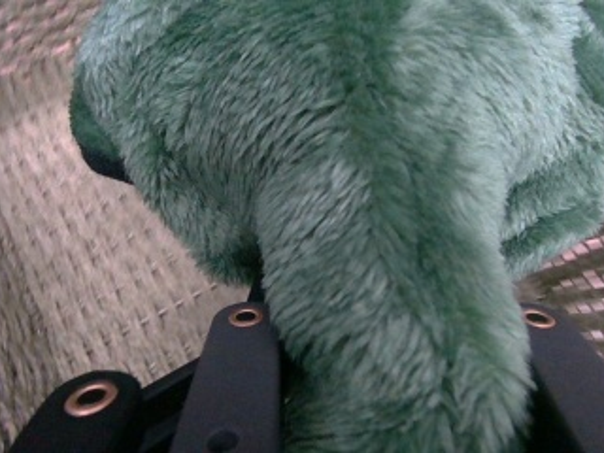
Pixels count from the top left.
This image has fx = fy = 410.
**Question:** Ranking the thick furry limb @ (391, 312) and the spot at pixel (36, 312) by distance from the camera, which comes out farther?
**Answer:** It's the spot at pixel (36, 312).

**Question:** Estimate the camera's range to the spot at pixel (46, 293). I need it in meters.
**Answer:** It's 0.240 meters away.

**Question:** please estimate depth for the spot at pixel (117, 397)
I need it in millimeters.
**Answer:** The depth is 63 millimeters.

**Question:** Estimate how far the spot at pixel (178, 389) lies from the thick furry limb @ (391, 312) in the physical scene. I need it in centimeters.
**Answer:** Straight line: 4.0 centimeters.

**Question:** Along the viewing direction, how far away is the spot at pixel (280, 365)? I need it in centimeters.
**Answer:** That's 6.6 centimeters.

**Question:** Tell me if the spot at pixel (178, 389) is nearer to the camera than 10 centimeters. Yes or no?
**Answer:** yes

